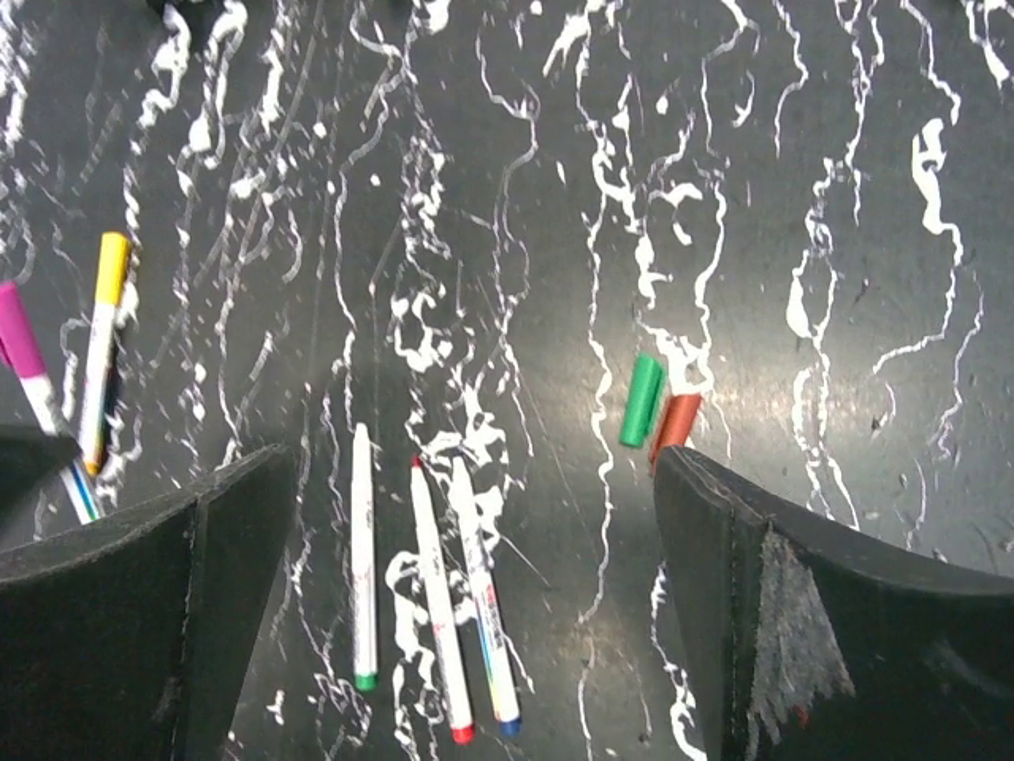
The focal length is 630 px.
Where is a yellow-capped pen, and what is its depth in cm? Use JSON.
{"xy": [114, 254], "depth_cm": 36.1}
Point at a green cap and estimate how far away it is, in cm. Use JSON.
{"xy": [645, 381], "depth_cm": 28.5}
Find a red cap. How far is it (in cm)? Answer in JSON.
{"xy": [463, 736], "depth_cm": 28.6}
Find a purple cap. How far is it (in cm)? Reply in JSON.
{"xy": [19, 349], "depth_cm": 26.5}
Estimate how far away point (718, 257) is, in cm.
29.4
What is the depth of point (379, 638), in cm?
30.9
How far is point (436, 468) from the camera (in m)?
0.313
